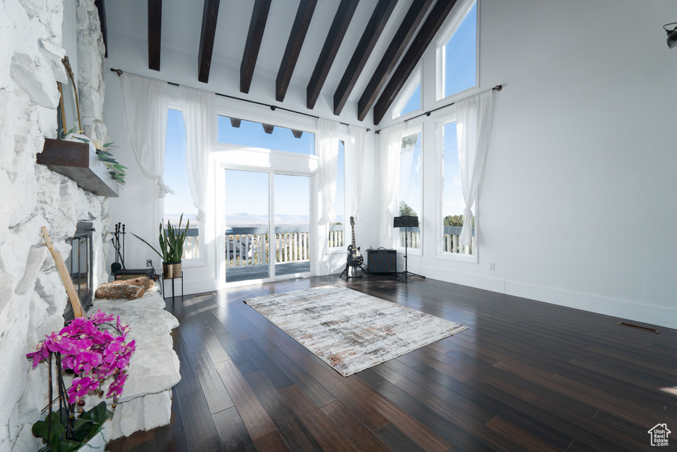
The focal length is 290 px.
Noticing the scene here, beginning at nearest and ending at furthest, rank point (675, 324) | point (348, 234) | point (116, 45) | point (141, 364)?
point (141, 364) → point (675, 324) → point (116, 45) → point (348, 234)

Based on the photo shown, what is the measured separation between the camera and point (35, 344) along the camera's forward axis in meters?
1.26

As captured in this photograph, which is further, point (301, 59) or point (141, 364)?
point (301, 59)

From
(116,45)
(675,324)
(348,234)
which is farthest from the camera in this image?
(348,234)

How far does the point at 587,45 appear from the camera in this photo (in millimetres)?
3449

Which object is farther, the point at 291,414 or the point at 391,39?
the point at 391,39

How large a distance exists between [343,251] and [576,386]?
14.5 feet

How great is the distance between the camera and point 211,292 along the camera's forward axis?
444cm

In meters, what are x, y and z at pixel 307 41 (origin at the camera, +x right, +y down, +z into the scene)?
(-0.50, -3.03, 4.81)

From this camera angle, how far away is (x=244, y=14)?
4.15m

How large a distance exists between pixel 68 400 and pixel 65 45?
2446 mm

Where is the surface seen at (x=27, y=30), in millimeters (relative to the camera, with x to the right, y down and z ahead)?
(-1284, -808, 1209)

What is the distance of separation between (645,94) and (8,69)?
16.0 ft

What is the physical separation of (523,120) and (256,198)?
420cm

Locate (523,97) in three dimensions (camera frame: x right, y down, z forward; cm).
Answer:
(254, -176, 401)

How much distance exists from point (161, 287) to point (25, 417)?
300 centimetres

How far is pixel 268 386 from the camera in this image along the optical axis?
1.94 metres

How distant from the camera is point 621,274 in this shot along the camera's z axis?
10.5 feet

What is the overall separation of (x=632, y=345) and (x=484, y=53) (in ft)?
13.6

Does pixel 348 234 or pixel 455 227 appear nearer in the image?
pixel 455 227

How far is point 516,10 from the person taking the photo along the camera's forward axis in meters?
4.07

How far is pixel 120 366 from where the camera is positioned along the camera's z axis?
118 centimetres

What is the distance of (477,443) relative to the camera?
4.73 feet
